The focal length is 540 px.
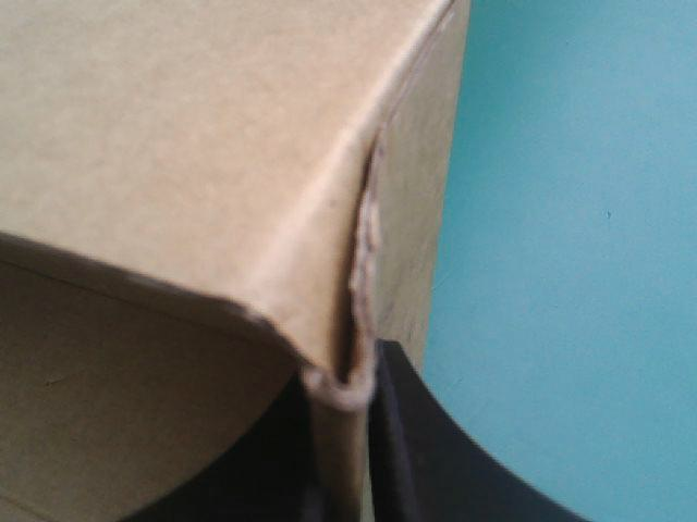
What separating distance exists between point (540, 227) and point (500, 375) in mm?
87

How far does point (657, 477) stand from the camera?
0.716 ft

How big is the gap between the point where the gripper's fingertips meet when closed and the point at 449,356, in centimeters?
14.3

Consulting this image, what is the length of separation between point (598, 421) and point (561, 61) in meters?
0.23

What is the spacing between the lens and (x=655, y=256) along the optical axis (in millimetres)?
273

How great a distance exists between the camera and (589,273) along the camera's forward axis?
0.892ft

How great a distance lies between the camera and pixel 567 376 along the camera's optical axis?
24.5 centimetres

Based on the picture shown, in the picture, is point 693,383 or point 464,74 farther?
point 464,74

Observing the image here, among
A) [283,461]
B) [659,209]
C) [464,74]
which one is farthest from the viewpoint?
[464,74]

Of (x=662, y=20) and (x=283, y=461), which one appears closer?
(x=283, y=461)

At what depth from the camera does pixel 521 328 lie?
0.26m

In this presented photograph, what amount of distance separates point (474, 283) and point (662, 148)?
142 mm

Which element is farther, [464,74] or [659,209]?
[464,74]

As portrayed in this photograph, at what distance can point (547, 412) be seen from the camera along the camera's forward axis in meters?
0.24

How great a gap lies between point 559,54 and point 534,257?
16.1 centimetres

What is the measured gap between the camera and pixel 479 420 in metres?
0.24

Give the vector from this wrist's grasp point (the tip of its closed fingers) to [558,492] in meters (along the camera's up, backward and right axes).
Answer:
(-0.072, -0.097, 0.084)

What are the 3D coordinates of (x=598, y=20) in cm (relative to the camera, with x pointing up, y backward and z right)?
(15.0, -37.7, 17.4)

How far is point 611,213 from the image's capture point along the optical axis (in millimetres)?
290

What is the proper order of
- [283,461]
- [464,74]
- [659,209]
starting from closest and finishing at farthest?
1. [283,461]
2. [659,209]
3. [464,74]

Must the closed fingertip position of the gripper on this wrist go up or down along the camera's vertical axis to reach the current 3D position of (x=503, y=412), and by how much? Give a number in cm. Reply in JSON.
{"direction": "down", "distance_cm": 4.6}

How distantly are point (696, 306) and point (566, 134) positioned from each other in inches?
4.74

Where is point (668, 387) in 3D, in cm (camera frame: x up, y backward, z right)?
(-6.7, -23.7, 14.0)

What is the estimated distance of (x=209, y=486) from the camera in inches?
2.59

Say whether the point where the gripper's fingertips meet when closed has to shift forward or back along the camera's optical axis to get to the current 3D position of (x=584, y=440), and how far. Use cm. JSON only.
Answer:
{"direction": "forward", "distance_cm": 10.7}

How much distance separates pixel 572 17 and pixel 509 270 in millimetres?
213

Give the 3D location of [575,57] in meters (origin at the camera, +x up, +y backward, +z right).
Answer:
(0.118, -0.359, 0.151)
